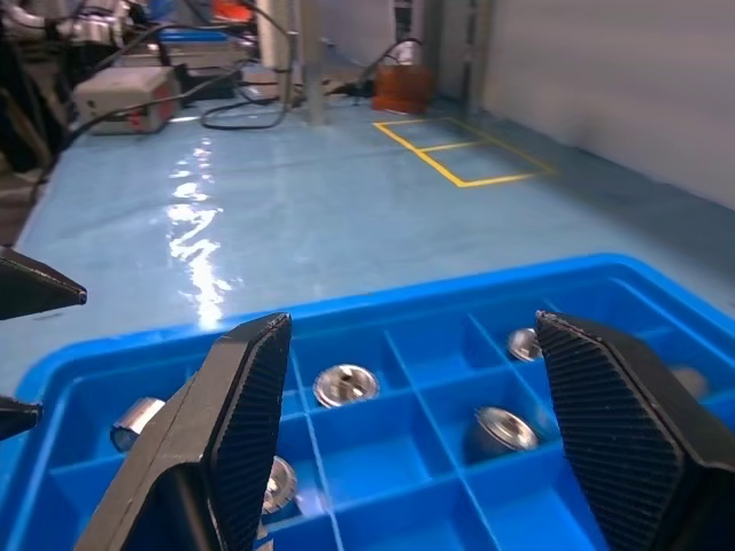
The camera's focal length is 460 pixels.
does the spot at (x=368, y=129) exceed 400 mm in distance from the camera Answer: yep
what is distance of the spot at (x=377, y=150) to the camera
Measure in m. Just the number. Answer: 0.69
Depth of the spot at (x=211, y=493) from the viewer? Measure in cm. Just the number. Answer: 6
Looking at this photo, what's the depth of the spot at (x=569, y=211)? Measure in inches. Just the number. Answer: 20
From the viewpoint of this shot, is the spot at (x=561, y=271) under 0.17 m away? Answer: nope
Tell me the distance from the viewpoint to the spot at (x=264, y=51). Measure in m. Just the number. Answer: 0.80
